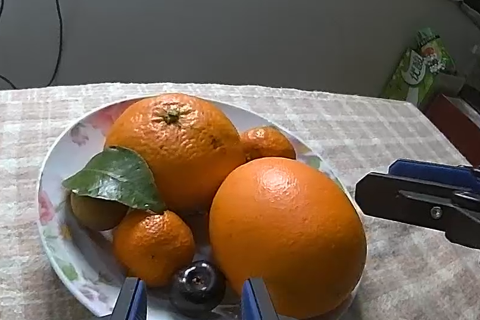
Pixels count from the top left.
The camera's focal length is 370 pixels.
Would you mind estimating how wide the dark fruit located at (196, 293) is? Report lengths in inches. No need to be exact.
About 1 inch.
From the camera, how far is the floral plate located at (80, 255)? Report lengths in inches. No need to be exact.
About 6 inches.
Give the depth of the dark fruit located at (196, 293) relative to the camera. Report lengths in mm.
About 145 millimetres.
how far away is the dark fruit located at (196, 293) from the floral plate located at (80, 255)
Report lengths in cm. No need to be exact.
About 5 centimetres.
